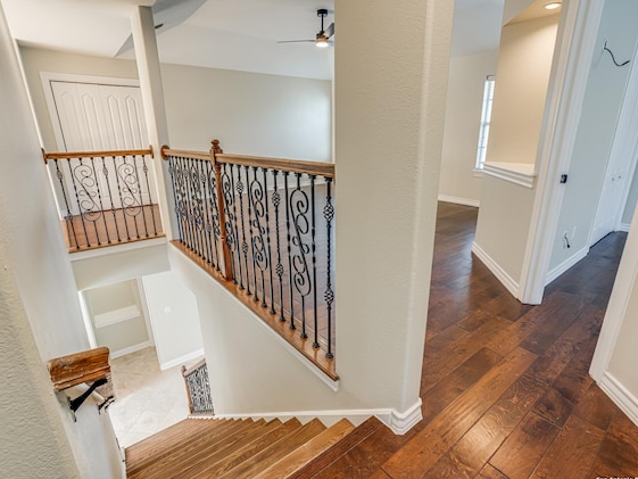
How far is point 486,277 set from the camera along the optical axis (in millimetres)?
2840

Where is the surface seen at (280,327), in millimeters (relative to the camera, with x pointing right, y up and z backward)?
(-239, -550, -2105)

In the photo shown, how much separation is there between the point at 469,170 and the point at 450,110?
107 cm

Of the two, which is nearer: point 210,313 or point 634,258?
point 634,258

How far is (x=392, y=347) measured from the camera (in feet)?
4.35

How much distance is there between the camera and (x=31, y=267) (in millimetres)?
976

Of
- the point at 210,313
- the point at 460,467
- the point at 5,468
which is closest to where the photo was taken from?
the point at 5,468

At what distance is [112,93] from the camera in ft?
15.7

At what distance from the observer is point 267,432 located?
2205mm

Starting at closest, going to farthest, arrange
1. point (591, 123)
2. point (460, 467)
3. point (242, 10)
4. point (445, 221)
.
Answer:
point (460, 467) < point (591, 123) < point (242, 10) < point (445, 221)

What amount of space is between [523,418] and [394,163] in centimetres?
126

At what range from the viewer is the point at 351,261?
4.59 feet

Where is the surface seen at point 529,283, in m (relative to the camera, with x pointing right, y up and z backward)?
(1.50, -0.32, -2.33)

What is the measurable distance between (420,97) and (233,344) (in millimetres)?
2579

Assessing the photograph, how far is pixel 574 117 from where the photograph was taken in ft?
6.64

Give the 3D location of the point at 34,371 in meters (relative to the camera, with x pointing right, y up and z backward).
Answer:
(-0.52, -0.24, -0.63)

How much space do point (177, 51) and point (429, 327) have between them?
16.6ft

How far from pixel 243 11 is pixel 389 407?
4471 millimetres

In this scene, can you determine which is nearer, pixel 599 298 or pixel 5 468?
pixel 5 468

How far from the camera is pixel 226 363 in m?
3.27

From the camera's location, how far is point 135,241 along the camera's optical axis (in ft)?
12.8

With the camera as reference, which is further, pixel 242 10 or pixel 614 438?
pixel 242 10

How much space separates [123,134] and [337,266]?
4918 mm
